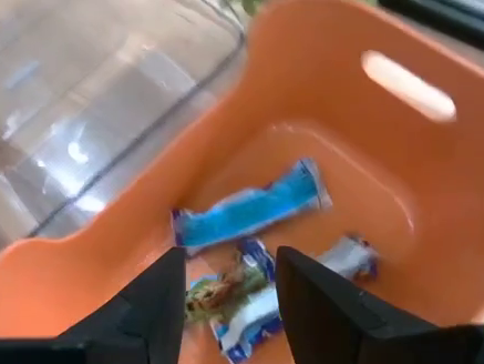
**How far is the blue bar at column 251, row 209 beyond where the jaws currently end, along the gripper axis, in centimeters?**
16.5

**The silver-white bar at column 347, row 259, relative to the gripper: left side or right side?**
right

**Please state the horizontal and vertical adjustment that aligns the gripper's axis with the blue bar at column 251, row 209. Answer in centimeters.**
3.5 right, then 5.1 down

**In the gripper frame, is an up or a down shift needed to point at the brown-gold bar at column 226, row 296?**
down

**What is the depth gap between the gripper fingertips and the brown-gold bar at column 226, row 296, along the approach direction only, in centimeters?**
13.1

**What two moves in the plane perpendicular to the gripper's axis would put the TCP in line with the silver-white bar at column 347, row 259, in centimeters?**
10.3 right, then 8.0 down

